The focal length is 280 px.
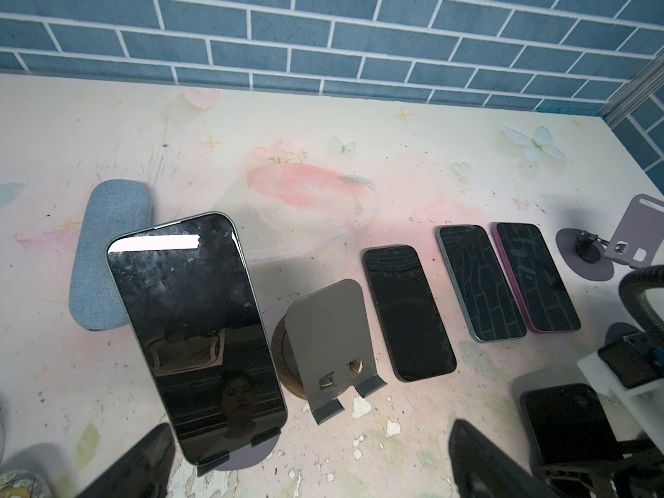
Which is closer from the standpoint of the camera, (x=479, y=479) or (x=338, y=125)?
(x=479, y=479)

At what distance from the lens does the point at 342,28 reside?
0.46 m

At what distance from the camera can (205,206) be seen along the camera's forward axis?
0.34 m

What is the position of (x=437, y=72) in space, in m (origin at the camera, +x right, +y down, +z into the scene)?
(0.185, -0.294, 0.546)

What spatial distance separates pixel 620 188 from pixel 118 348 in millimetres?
786

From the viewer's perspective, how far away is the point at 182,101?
1.397ft

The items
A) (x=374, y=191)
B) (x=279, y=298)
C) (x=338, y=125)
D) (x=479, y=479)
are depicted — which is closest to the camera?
(x=479, y=479)

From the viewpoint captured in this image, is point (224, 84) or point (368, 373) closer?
point (368, 373)

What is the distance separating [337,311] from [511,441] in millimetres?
235

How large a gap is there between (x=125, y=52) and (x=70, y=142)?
0.17 metres

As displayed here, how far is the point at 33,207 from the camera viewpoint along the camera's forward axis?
0.30 meters

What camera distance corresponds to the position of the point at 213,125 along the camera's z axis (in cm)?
41.5

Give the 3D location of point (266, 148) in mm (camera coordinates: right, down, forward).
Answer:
(-100, -135, 415)

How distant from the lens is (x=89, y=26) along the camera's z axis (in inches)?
15.59

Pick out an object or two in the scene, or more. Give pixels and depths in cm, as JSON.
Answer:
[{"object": "dark phone", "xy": [198, 335], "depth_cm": 16.1}, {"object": "desk", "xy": [51, 129], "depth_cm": 35.3}]

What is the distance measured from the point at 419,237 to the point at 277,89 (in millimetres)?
356

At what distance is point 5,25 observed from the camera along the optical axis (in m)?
0.38

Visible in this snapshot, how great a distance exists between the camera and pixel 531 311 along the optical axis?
1.185 ft
